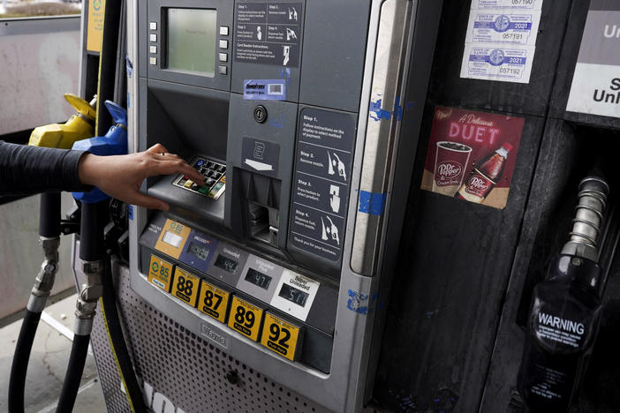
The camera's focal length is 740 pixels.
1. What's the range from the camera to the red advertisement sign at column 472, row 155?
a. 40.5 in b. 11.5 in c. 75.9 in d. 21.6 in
a
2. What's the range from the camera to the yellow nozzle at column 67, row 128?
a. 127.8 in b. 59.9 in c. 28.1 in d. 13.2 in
b
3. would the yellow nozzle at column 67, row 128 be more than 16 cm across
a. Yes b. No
b
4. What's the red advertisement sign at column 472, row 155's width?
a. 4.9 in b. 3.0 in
a
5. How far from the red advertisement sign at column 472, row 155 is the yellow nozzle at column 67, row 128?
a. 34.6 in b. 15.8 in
a
